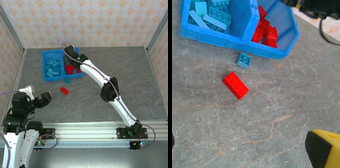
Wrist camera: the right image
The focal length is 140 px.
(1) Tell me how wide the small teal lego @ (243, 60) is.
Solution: 1.4 in
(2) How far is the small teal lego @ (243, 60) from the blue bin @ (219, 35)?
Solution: 3.6 in
